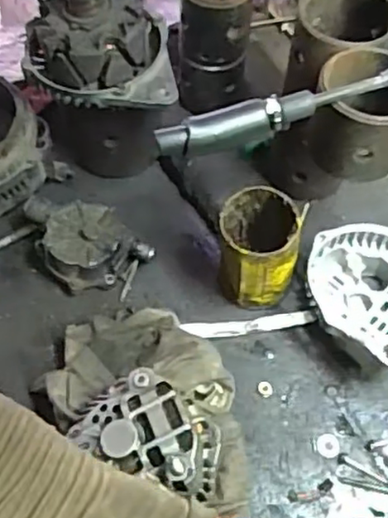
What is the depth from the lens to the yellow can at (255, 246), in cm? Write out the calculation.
Edges: (259, 185), (259, 307)
Physical span across the view ≈ 12.1 cm
Span in pixels = 307 - 185 = 122 px
Focal length ≈ 660 px
Depth = focal length * physical span / span in pixels = 660 * 12.1 / 122 = 65.5 cm
